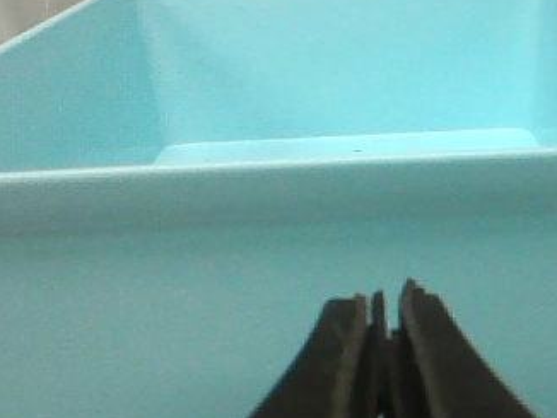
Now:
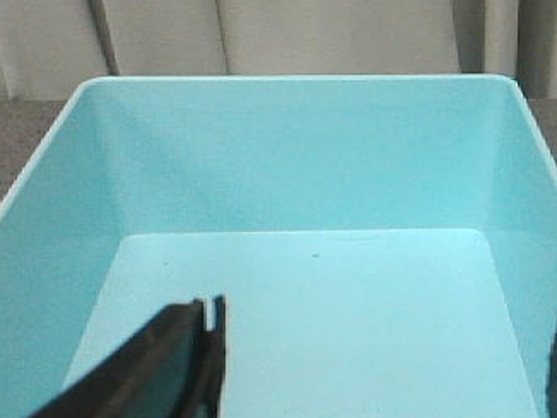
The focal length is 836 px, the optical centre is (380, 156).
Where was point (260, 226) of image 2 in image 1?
[301, 134]
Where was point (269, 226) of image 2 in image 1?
[309, 134]
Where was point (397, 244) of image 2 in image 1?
[440, 144]
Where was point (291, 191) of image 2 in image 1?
[331, 95]
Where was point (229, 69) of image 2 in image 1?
hidden
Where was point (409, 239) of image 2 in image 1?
[452, 140]
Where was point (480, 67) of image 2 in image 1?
hidden
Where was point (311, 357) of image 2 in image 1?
hidden
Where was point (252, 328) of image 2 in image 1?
hidden
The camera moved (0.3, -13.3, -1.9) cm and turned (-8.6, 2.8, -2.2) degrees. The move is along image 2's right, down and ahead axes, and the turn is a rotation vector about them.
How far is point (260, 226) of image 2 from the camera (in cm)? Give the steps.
Match in image 1: (301, 134)
Lens distortion: small
Without the rotation = (301, 134) rotated by (8.6, -2.8, 2.2) degrees = (261, 3)
Shift in y = 3 − 226 = -223 px
Pixels from centre = 3 − 156 = -153 px
Depth = (focal length × move down − pixels from centre × move ahead) ÷ shift = (836 × (-13.3) − (-153) × (-1.9)) ÷ (-223) = (-11118.8 − 290.7) ÷ (-223) = -11409.5 ÷ (-223) = 51.2 cm
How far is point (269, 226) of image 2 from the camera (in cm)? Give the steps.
Match in image 1: (309, 134)
Lens distortion: small
Without the rotation = (309, 134) rotated by (8.6, -2.8, 2.2) degrees = (269, 3)
Shift in y = 3 − 226 = -223 px
Pixels from centre = 3 − 156 = -153 px
Depth = (focal length × move down − pixels from centre × move ahead) ÷ shift = (836 × (-13.3) − (-153) × (-1.9)) ÷ (-223) = (-11118.8 − 290.7) ÷ (-223) = -11409.5 ÷ (-223) = 51.2 cm
